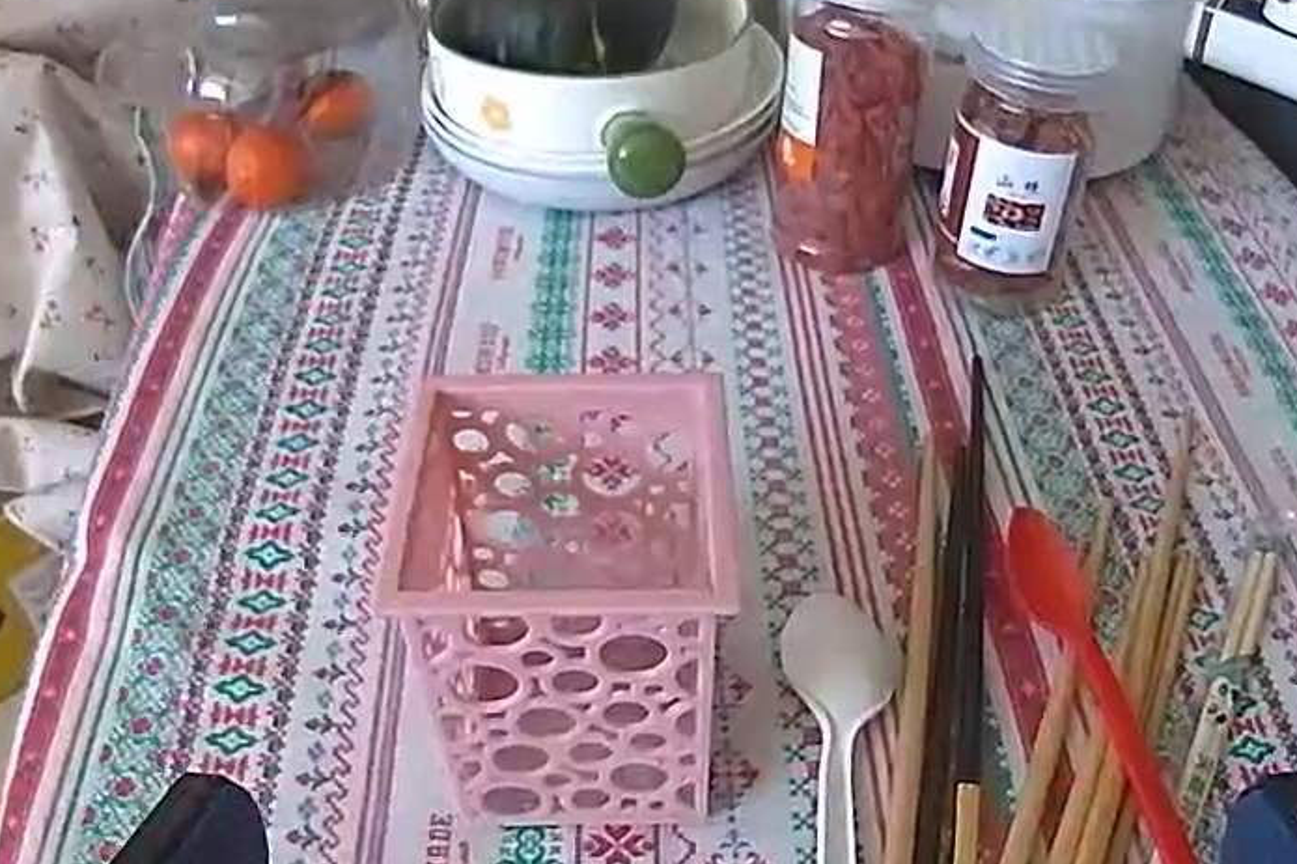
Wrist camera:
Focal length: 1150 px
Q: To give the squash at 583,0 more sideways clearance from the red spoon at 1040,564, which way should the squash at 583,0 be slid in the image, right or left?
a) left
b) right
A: a
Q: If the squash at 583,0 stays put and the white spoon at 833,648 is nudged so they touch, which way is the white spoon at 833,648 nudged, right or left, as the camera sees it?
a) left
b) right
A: a
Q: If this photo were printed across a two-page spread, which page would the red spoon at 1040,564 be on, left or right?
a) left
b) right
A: b
